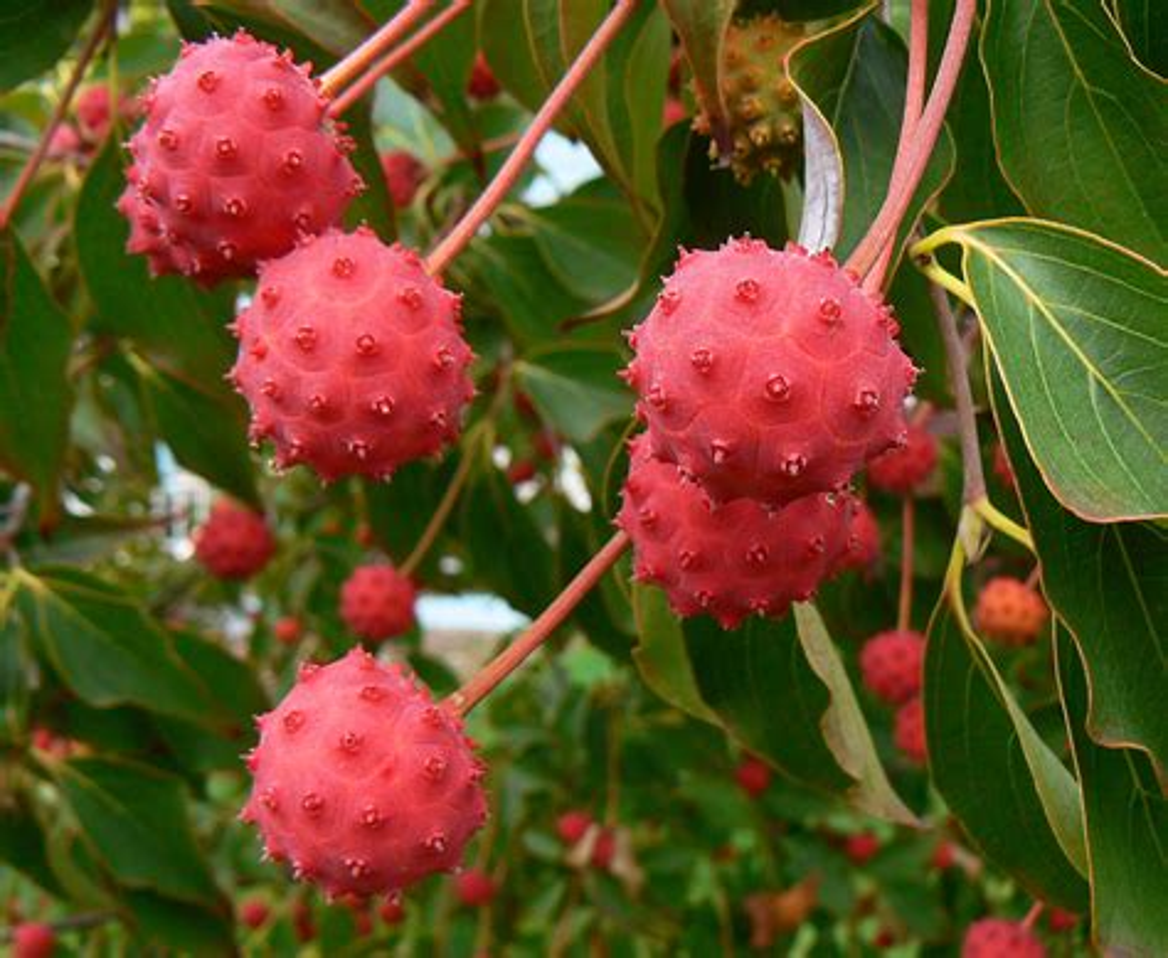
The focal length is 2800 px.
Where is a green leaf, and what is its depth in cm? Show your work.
Pixel: (989, 769)
Edges: (930, 629), (1065, 907)
Span in the image = sqrt((1065 - 930)^2 + (907 - 629)^2) = 309 px
True span ≈ 3.3 cm
Distance from the camera = focal length * true span / span in the image = 2800 * 3.3 / 309 = 29.9 cm
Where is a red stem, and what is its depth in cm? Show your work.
Pixel: (538, 629)
Edges: (457, 710), (627, 535)
Span in the image = sqrt((627 - 457)^2 + (710 - 535)^2) = 244 px
True span ≈ 2.2 cm
Distance from the camera = focal length * true span / span in the image = 2800 * 2.2 / 244 = 25.2 cm
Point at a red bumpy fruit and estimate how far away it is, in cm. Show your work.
Pixel: (767, 373)
Edges: (636, 328), (903, 417)
Span in the image = sqrt((903 - 636)^2 + (417 - 328)^2) = 281 px
True span ≈ 2.2 cm
Distance from the camera = focal length * true span / span in the image = 2800 * 2.2 / 281 = 21.9 cm
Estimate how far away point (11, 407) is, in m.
0.367
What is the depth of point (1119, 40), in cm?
27.2
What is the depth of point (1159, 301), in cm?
24.6
